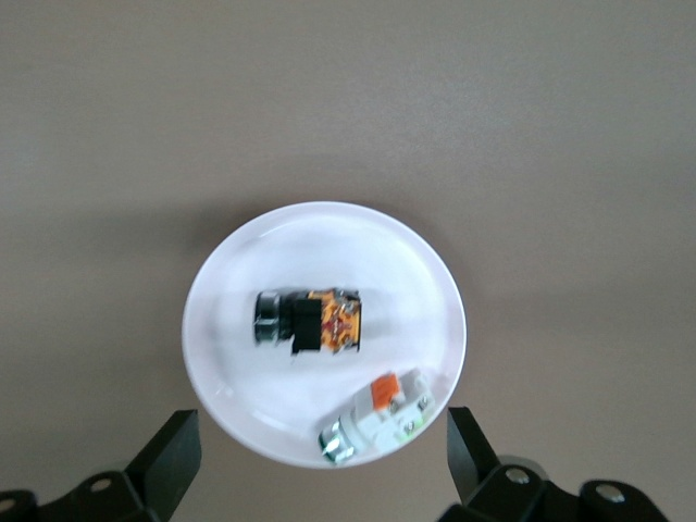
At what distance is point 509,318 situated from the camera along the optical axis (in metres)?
0.29

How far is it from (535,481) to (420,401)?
174 millimetres

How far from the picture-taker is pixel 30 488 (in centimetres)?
31.4

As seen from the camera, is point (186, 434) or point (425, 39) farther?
point (425, 39)

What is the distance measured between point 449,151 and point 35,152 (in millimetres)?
262

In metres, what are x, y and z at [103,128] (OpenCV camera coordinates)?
(-0.154, -0.084, 0.260)

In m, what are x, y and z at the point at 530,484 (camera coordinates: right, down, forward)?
(0.043, 0.053, 0.100)

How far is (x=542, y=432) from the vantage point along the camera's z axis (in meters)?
0.31

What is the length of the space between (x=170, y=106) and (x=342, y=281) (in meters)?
0.15

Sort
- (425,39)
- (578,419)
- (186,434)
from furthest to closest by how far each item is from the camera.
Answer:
(578,419)
(425,39)
(186,434)

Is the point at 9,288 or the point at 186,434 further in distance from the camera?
the point at 9,288

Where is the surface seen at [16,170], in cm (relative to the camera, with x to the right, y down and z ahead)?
(-21.2, -5.9, 26.5)

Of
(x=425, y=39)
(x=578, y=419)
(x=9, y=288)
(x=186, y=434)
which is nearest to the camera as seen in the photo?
(x=186, y=434)

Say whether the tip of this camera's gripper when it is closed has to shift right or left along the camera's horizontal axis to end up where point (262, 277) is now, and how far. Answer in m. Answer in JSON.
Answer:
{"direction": "left", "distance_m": 0.047}

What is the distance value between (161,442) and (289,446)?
7.47 inches

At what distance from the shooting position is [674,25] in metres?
0.25

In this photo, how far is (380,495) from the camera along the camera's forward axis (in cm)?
32.1

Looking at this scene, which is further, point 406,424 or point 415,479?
point 415,479

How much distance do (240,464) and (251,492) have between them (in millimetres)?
25

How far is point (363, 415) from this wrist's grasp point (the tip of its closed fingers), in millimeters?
116

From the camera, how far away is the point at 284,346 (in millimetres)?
289

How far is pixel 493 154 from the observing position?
0.27m

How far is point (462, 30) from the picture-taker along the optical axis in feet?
0.83

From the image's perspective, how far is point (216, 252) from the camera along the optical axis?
263 millimetres

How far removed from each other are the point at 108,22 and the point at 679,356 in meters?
0.44

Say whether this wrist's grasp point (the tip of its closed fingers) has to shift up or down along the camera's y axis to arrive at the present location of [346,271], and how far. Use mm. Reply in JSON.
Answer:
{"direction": "up", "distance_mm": 54}

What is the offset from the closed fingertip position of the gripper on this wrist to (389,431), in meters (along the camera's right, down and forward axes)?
(0.036, 0.048, 0.105)
